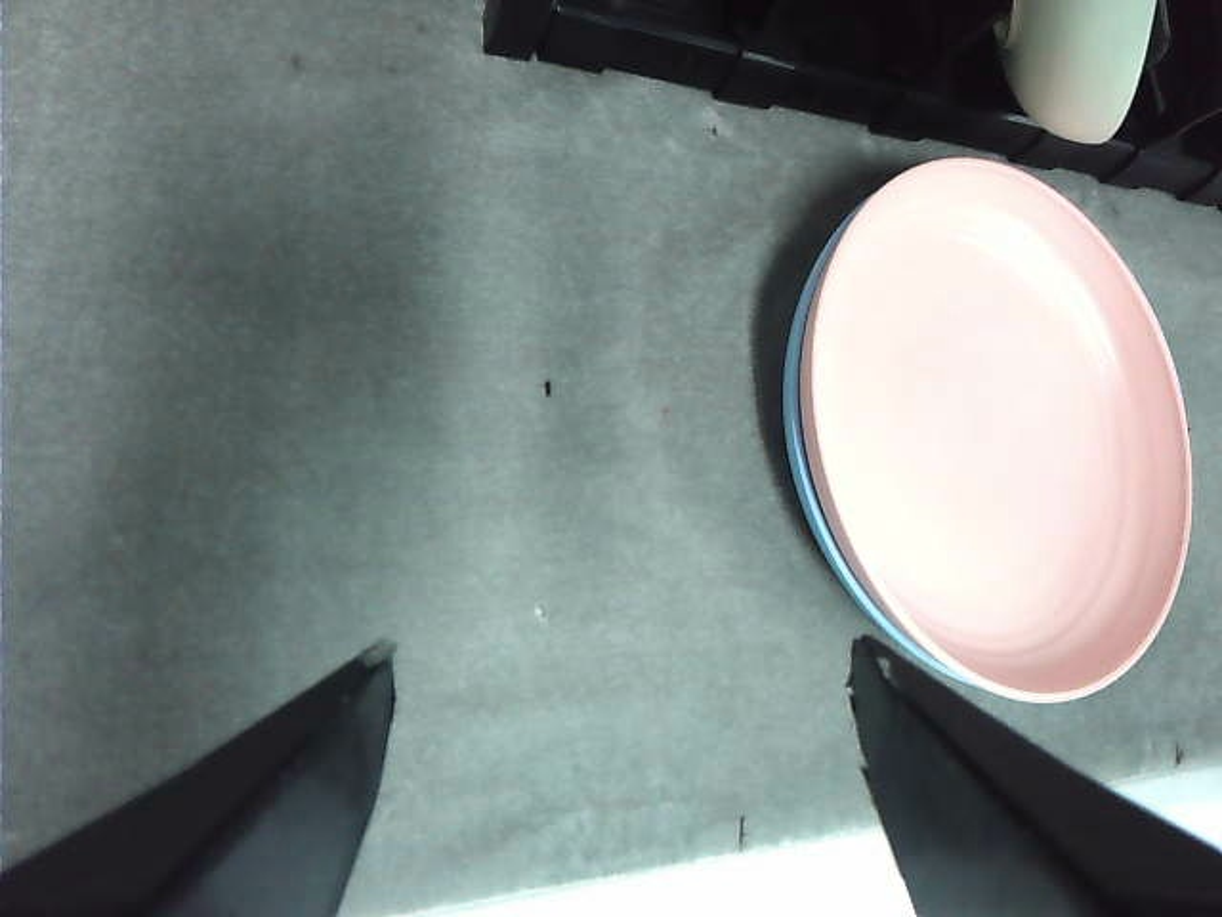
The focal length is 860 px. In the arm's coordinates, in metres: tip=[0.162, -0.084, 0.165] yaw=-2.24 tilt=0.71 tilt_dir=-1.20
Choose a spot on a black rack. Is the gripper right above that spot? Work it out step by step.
Black rack: at (905, 67)
Going straight down, the gripper lands at: (429, 669)
Offset right in the picture ≈ 0.168 m
Offset up in the picture ≈ 0.228 m
Picture right, in the arm's axes = (cos(yaw), sin(yaw)) = (cos(-2.24), sin(-2.24)) = (-0.620, -0.784)
Picture up, in the arm's axes = (-sin(yaw), cos(yaw)) = (0.784, -0.620)
Move = offset right * picture right + offset up * picture up = 0.168 * (-0.620, -0.784) + 0.228 * (0.784, -0.620) = (0.075, -0.273) m
Goal = tip + move = (0.162, -0.084) + (0.075, -0.273) = (0.237, -0.357) m
Length of the move = sqrt(0.075^2 + (-0.273)^2) = 0.283 m
Lined up (within 0.02 m)? 0.283 >= 0.02, so no
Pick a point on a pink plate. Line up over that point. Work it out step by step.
Pink plate: at (995, 428)
Going straight down, the gripper lands at: (429, 669)
Offset right in the picture ≈ 0.222 m
Offset up in the picture ≈ 0.094 m
Picture right, in the arm's axes = (cos(yaw), sin(yaw)) = (cos(-2.24), sin(-2.24)) = (-0.620, -0.784)
Picture up, in the arm's axes = (-sin(yaw), cos(yaw)) = (0.784, -0.620)
Move = offset right * picture right + offset up * picture up = 0.222 * (-0.620, -0.784) + 0.094 * (0.784, -0.620) = (-0.064, -0.232) m
Goal = tip + move = (0.162, -0.084) + (-0.064, -0.232) = (0.098, -0.316) m
Length of the move = sqrt((-0.064)^2 + (-0.232)^2) = 0.241 m
Lined up before moving (within 0.02 m)? 0.241 >= 0.02, so no
